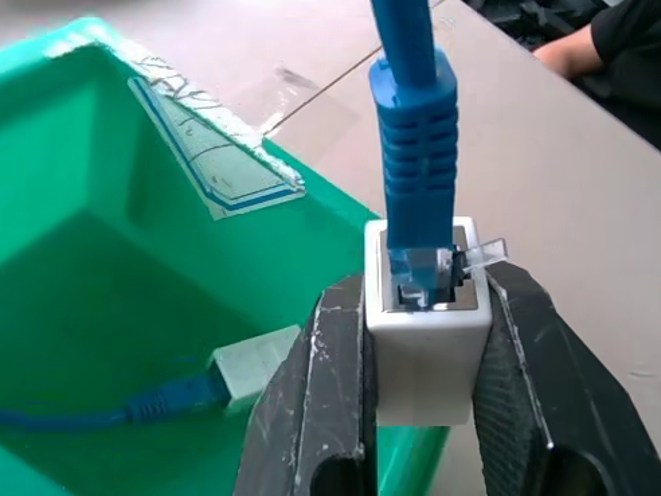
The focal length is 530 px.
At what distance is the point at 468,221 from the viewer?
85 millimetres

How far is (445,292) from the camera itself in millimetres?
76

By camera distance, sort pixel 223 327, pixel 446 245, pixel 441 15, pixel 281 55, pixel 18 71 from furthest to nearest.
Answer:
pixel 441 15, pixel 281 55, pixel 223 327, pixel 18 71, pixel 446 245

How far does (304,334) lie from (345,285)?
0.040ft

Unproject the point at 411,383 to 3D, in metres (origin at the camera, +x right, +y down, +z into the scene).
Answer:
(0.013, 0.022, 0.084)

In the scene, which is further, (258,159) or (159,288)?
(159,288)

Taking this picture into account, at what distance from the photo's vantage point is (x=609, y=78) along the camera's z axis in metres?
0.806

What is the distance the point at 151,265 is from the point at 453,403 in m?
0.173

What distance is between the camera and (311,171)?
0.610 ft

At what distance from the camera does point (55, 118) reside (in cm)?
19.4

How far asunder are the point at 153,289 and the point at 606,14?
866mm

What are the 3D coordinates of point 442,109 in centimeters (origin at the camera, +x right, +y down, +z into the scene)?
(1.4, -1.7, 6.6)

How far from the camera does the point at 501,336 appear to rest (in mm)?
71

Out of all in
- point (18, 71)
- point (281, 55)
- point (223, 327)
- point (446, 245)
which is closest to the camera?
point (446, 245)

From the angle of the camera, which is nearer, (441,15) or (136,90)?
(136,90)

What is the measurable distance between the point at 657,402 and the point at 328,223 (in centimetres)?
23.9

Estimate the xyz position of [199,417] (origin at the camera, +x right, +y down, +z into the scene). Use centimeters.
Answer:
(-4.7, 6.1, 19.4)

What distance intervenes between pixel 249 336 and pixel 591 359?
0.567 feet

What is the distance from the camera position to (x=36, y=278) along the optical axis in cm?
20.9

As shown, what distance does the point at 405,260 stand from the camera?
0.075 meters

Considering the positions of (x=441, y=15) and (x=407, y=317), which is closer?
(x=407, y=317)

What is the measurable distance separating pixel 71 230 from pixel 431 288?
18.9 cm

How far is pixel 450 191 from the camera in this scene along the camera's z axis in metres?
0.070
